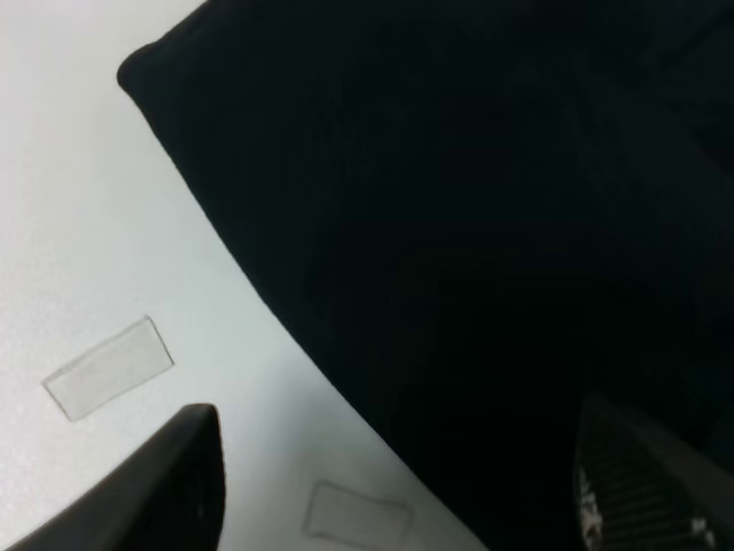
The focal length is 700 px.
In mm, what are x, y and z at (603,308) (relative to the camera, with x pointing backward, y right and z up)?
(-212, 72, -11)

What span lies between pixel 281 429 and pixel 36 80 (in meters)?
0.113

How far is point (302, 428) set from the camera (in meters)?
0.189

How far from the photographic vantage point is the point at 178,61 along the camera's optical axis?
7.68 inches

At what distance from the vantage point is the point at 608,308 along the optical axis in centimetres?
21.2

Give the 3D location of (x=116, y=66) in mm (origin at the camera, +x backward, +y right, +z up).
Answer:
(-193, -68, 56)

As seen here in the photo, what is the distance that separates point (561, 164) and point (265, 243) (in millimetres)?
96

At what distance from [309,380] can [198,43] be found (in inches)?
3.91

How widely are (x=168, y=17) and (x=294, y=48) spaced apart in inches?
1.43

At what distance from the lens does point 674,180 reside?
0.748 feet

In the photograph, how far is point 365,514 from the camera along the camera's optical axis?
19.0 centimetres

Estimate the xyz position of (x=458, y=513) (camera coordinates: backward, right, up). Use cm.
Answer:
(-19.6, 2.6, -6.8)

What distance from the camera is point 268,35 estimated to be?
7.93 inches

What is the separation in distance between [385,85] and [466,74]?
27mm

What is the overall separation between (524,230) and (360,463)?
8.3 cm

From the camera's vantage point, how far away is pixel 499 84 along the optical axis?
0.219m

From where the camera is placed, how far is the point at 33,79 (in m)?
0.186

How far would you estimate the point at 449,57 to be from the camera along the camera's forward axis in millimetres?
216
